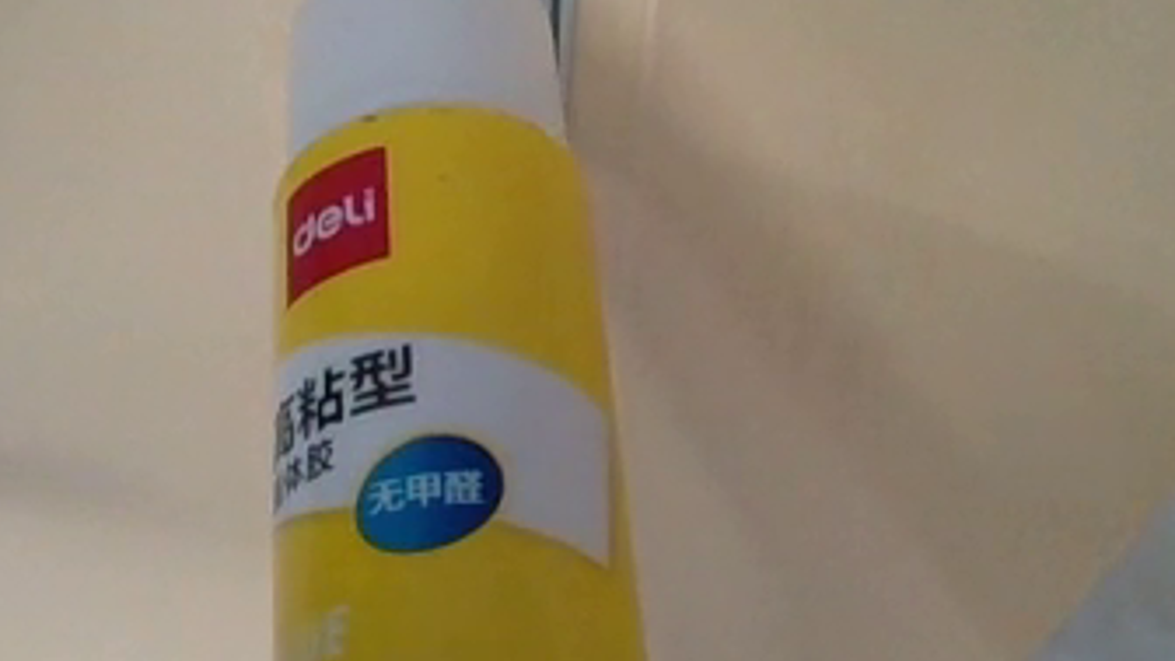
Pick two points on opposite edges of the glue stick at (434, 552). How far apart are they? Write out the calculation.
Physical size ≈ 2.3 cm
Endpoints: (275, 560), (628, 544)
Size in pixels = √((628 − 275)² + (560 − 544)²) = 353 px
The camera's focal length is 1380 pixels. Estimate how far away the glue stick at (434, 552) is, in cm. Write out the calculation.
Distance = focal length × physical size ÷ size in pixels = 1380 × 2.3 ÷ 353 = 9.0 cm
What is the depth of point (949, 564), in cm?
13.5
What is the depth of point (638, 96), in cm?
12.5
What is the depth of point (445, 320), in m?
0.090
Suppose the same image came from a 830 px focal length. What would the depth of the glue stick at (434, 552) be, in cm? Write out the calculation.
Distance = focal length × physical size ÷ size in pixels = 830 × 2.3 ÷ 353 = 5.4 cm
